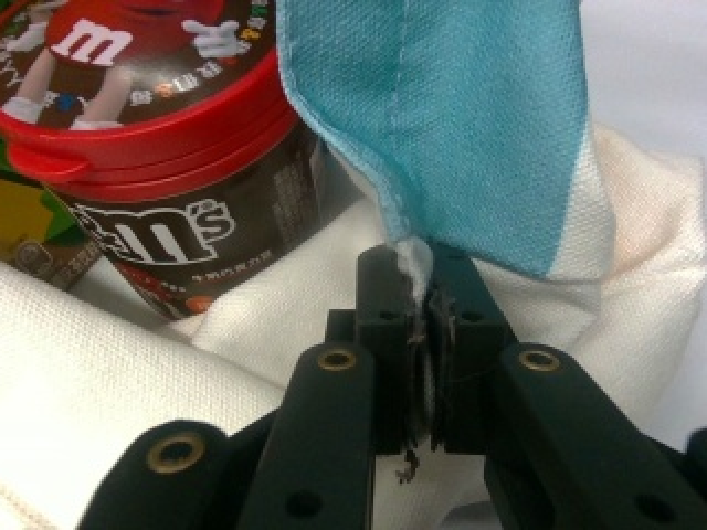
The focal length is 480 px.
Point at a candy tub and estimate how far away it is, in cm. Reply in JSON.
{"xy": [146, 155], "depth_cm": 8.3}
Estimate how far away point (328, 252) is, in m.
0.121
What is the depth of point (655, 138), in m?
0.181
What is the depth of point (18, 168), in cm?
8.3
